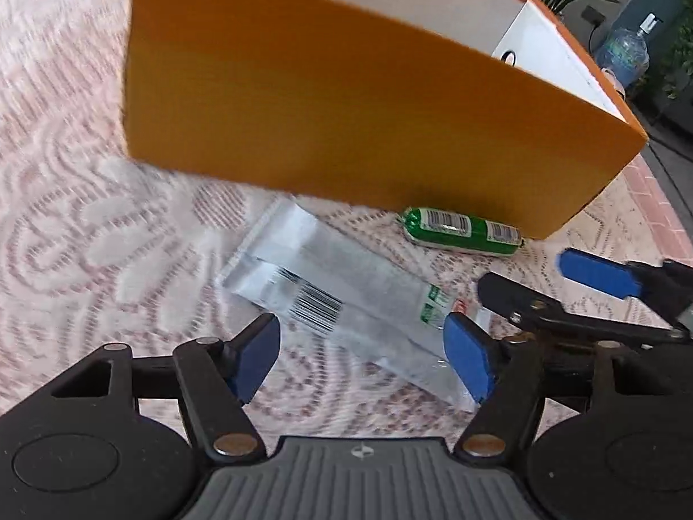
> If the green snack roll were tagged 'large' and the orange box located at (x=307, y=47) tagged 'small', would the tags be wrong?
Yes.
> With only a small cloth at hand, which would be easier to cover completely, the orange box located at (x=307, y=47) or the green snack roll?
The green snack roll.
